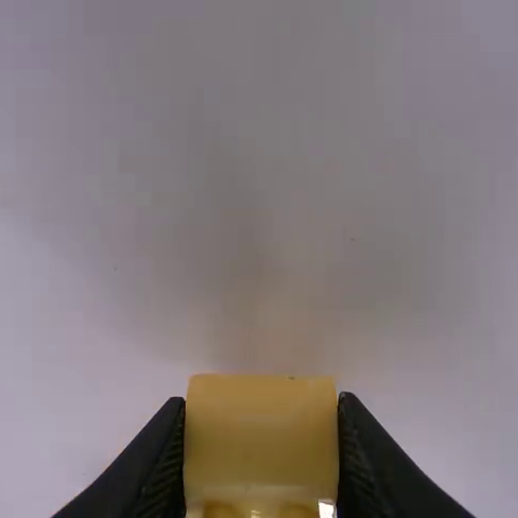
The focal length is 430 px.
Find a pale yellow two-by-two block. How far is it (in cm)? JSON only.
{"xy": [261, 432], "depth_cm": 8.3}
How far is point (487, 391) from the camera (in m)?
0.125
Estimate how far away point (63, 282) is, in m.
0.125
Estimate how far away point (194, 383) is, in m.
0.092
